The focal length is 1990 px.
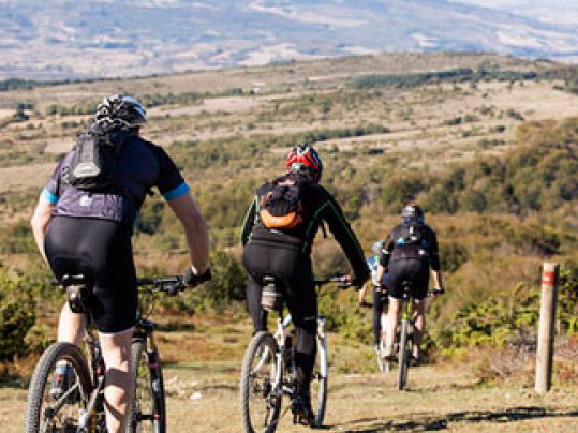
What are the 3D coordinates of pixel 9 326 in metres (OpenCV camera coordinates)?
(-3.43, 1.35, 24.42)

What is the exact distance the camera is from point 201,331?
4079 cm

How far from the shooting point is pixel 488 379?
2226 cm

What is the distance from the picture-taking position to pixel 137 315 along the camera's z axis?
1073cm

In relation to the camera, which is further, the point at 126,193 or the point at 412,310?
the point at 412,310

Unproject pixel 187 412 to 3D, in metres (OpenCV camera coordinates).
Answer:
(-0.94, 1.80, 18.33)

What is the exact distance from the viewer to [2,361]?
2461cm

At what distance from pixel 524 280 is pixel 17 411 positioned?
1495 inches

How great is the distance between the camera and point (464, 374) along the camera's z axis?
23.9 metres

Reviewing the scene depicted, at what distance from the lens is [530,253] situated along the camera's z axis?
236 ft

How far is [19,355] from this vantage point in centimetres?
2517

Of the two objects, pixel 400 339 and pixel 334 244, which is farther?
pixel 334 244

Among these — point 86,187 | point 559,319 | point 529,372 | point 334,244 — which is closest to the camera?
point 86,187

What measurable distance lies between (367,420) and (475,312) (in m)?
15.6

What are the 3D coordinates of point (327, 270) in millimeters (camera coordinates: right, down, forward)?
(1227, 1721, 63150)

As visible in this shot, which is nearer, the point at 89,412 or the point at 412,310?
the point at 89,412

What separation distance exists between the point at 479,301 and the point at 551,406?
2473 centimetres

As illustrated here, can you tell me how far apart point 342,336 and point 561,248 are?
3482 centimetres

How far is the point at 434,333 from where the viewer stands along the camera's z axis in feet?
114

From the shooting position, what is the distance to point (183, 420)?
1700 cm

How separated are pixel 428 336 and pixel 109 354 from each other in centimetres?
2262

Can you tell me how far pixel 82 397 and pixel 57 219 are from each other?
0.98 m

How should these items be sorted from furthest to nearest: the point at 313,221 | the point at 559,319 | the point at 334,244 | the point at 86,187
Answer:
the point at 334,244, the point at 559,319, the point at 313,221, the point at 86,187
